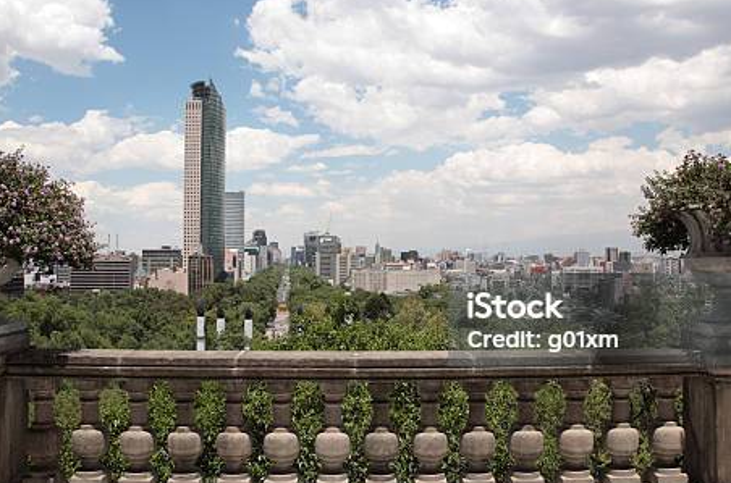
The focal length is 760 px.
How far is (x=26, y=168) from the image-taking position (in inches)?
215

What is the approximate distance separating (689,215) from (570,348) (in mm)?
1323

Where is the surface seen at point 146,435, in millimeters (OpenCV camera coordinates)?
(-1560, 1380, 5471)

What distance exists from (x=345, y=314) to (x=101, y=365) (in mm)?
58200

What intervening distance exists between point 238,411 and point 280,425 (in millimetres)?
330

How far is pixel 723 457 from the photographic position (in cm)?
556

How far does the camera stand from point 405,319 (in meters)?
60.8

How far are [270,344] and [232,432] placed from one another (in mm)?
39425

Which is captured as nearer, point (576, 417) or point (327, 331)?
point (576, 417)

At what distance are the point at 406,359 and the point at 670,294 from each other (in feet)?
12.7

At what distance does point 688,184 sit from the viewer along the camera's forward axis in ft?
18.8

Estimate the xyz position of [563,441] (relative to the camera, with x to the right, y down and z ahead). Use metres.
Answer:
(1.44, 1.46, 5.63)

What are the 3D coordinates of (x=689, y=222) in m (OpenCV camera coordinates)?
(2.42, -0.15, 5.70)

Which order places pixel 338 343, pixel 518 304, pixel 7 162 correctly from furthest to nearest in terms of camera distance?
pixel 338 343 → pixel 518 304 → pixel 7 162

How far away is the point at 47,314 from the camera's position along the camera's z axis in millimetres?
77640

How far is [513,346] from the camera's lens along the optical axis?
228 inches

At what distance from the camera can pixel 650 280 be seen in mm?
8197

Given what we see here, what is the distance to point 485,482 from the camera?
5549mm

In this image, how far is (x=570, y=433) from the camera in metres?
5.61

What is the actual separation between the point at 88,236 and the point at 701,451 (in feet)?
15.7

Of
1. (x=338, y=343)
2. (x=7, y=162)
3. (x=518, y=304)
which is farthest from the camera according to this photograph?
(x=338, y=343)

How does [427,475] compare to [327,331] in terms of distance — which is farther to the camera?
[327,331]
